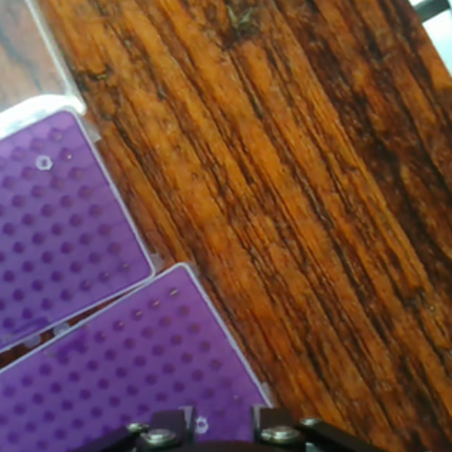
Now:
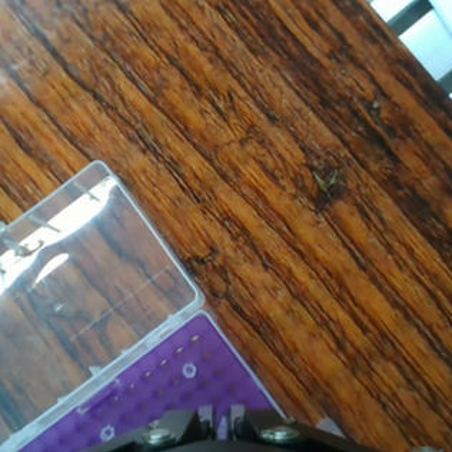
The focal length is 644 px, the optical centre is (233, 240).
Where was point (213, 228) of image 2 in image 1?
[113, 45]
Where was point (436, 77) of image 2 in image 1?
out of view
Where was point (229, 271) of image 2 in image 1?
[121, 93]
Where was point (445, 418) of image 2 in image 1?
[311, 281]
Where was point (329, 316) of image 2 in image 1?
[216, 159]
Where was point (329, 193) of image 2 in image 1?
[240, 31]
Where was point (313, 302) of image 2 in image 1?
[202, 142]
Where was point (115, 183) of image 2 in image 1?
out of view
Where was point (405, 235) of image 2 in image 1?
[309, 89]
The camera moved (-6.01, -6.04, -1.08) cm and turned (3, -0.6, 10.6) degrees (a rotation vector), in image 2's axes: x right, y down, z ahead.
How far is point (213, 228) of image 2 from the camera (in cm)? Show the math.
Match in image 1: (113, 45)
Lens distortion: small
With the camera's turn undone = (113, 45) rotated by (-3, 0.6, -10.6) degrees = (91, 106)
Shift in x = 91 - 213 = -122 px
Pixels from centre = 91 - 233 = -142 px
Depth = (focal length * move right - pixels from centre * move ahead) / shift = (644 * (-6.01) - (-142) * (-1.08)) / (-122) = (-3870.44 - 153.36) / (-122) = -4023.8 / (-122) = 33.0 cm
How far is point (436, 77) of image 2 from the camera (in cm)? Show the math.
Match in image 1: out of view, so can't triangulate
Depth ~ 33.3 cm
